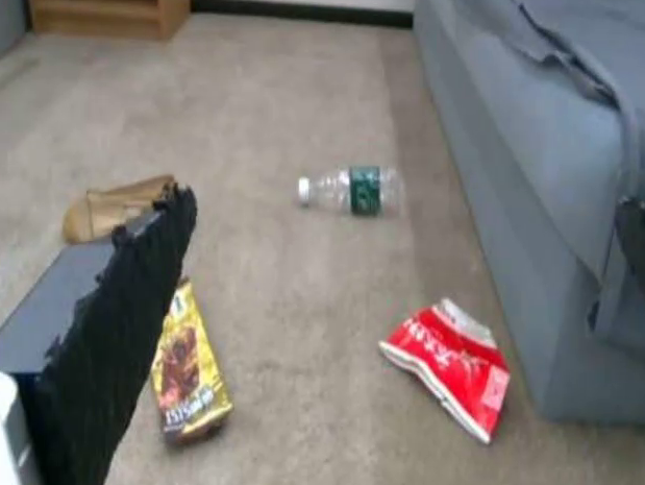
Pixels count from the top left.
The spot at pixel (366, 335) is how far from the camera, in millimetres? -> 710 mm.
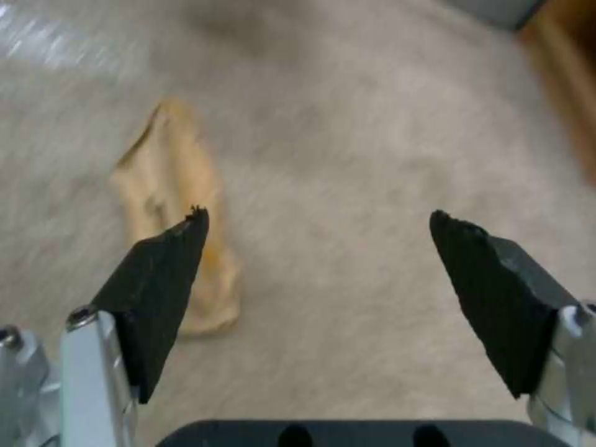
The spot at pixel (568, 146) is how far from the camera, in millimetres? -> 715 mm.
